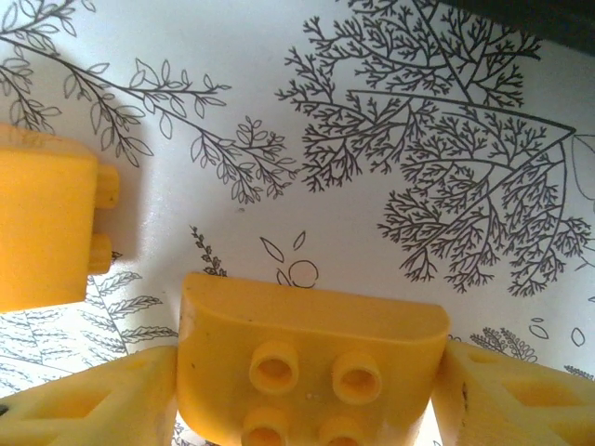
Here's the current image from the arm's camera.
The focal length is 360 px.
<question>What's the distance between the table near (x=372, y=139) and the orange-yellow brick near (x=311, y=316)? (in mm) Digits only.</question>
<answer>40</answer>
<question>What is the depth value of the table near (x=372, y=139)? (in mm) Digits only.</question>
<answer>79</answer>
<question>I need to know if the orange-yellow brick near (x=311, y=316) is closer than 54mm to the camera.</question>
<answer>no</answer>
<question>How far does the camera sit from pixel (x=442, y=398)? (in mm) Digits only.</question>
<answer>86</answer>
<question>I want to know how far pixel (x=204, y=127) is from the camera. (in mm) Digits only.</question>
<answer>79</answer>
